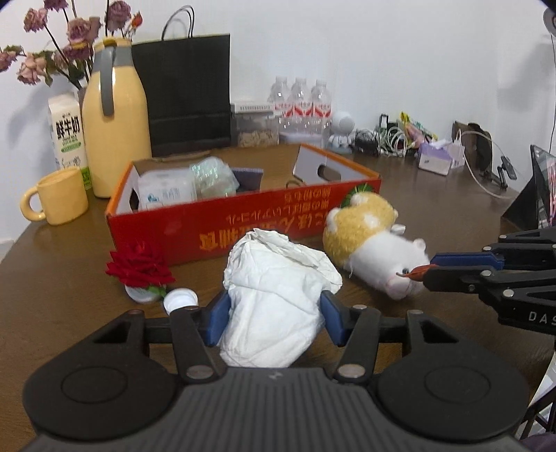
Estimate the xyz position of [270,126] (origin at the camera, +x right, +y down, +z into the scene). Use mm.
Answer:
(-16, -258, 599)

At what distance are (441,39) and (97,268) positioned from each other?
4.460 feet

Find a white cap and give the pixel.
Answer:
(179, 300)

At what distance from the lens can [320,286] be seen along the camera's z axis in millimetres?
150

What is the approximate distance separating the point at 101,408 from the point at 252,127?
625 mm

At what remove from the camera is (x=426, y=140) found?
0.803 m

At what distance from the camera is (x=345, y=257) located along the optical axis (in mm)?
236

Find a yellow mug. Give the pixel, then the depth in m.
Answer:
(60, 200), 0.319 m

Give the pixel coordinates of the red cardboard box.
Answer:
[243, 222]

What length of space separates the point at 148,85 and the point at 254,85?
1.000 ft

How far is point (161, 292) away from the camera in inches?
8.12

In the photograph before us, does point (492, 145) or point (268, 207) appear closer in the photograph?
point (268, 207)

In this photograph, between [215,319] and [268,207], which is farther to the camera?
[268,207]

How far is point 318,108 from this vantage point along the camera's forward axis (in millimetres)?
692

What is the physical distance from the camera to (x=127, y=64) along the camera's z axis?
1.149ft

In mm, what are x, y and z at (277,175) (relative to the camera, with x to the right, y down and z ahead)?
(2, -113, 505)

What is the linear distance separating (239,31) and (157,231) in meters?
0.640

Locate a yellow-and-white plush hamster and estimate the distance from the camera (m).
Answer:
(368, 236), 0.229 m

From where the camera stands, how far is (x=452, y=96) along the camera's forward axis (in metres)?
0.878

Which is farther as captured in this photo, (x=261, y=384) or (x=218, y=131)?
(x=218, y=131)

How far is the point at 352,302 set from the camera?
222 mm
